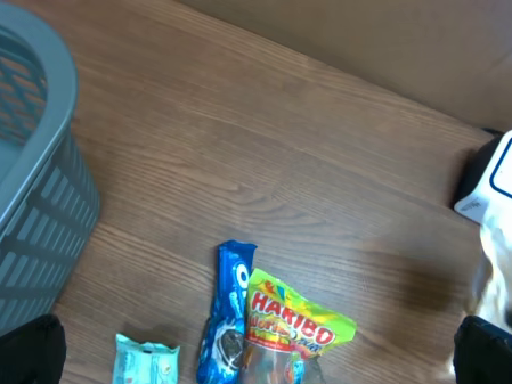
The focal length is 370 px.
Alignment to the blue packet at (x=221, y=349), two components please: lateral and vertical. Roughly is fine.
Correction is 2 inches to the left and 11 inches down.
